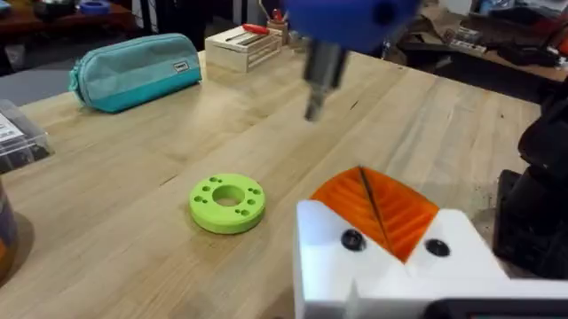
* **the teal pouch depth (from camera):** 533 mm
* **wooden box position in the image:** (244, 46)
